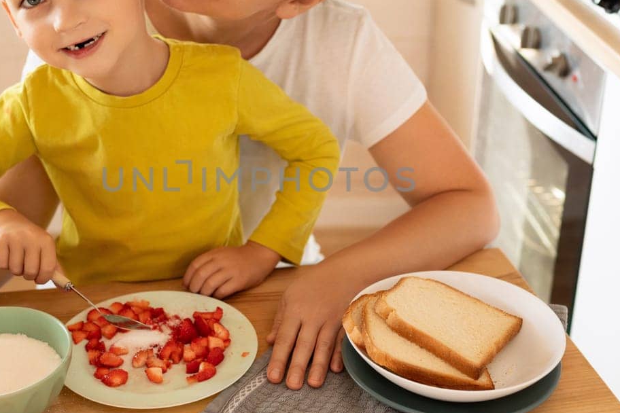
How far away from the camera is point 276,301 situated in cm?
112

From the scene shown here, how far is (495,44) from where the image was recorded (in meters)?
2.21

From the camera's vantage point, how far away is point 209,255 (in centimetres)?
115

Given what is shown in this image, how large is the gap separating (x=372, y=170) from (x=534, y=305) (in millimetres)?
1976

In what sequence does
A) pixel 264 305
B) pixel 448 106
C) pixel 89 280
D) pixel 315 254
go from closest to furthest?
pixel 264 305 < pixel 89 280 < pixel 315 254 < pixel 448 106

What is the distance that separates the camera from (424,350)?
964 millimetres

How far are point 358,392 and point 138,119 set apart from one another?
1.50ft

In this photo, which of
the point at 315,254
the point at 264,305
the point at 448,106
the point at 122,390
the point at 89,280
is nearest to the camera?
the point at 122,390

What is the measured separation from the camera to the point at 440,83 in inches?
110

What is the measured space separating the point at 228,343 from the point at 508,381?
29 centimetres

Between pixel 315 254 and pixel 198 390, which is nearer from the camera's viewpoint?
pixel 198 390

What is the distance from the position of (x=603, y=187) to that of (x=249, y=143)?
0.63 meters

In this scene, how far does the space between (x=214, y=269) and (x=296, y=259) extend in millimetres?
141

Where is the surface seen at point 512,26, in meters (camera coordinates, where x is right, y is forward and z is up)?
(0.45, 2.11, 0.40)

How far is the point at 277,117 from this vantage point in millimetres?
1244

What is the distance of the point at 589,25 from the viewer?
1.70m

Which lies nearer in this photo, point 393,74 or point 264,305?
point 264,305

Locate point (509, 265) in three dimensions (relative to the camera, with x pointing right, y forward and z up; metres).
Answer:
(0.25, 1.20, -0.07)

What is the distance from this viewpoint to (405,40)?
112 inches

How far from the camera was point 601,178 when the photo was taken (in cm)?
169

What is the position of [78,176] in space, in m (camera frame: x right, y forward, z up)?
(-0.31, 1.23, 0.04)

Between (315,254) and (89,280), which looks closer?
(89,280)

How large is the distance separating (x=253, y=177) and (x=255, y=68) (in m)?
0.33
